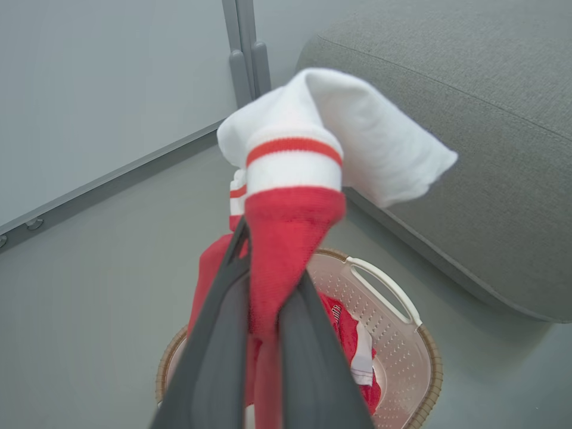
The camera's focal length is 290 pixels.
Input: Estimate how far the spot at (152, 72) lies from the spot at (205, 173) in the physical scene.
Output: 263mm
Input: What's the z-distance of the spot at (333, 246) from the camera?
Output: 599mm
Input: Depth of the spot at (544, 194) from the viewer?
Output: 319mm
Input: The spot at (205, 173) closer than 600mm to the lens? Return a boolean.
Output: false
Input: Report the point-to-point distance between the spot at (179, 139) and the spot at (333, 246).
Output: 460mm
Input: Distance from the spot at (552, 273) to the spot at (544, 194)?
Output: 98mm
Input: Can you tell how far the spot at (366, 227) is from the camera?
Output: 629mm
